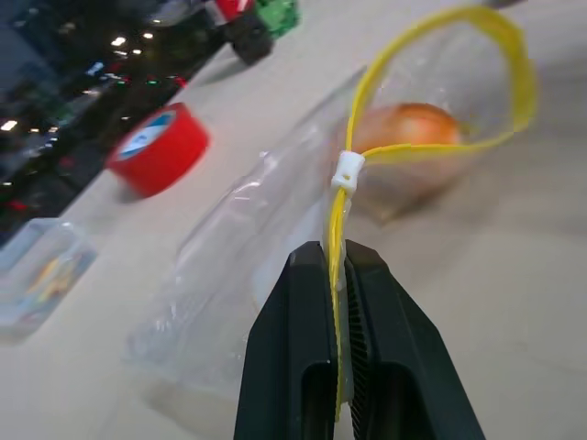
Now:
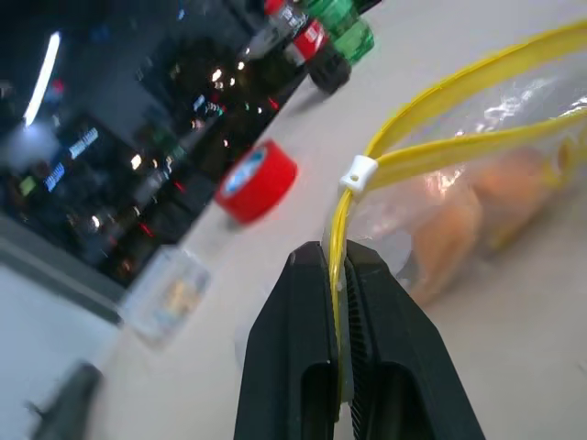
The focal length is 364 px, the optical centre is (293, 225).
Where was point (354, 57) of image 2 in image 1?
[278, 30]
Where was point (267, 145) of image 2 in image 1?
[176, 109]
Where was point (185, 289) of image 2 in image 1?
[61, 267]
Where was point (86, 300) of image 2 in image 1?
out of view
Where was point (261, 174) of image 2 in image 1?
[167, 141]
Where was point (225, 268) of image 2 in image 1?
[115, 244]
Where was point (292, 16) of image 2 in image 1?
out of view
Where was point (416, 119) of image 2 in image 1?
moved
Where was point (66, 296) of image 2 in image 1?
out of view
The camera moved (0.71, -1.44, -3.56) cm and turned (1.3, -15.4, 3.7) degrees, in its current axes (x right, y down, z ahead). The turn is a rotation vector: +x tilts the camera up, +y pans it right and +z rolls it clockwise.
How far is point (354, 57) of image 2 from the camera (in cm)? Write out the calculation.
Match in image 1: (278, 30)
Lens distortion: small
With the camera's turn undone = (278, 30) rotated by (-1.3, 15.4, -3.7) degrees = (364, 35)
Shift in y = 35 − 57 = -22 px
Pixels from centre = 35 − 225 = -190 px
Depth = (focal length × move down − pixels from centre × move ahead) ÷ shift = (364 × (-1.44) − (-190) × (-3.56)) ÷ (-22) = (-524.16 − 676.4) ÷ (-22) = -1200.56 ÷ (-22) = 54.6 cm
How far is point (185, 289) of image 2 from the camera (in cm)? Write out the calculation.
Match in image 1: (61, 267)
Lens distortion: small
With the camera's turn undone = (61, 267) rotated by (-1.3, 15.4, -3.7) degrees = (183, 280)
Shift in y = 280 − 289 = -9 px, too small to triangulate
Depth by eye ≈ 40.6 cm
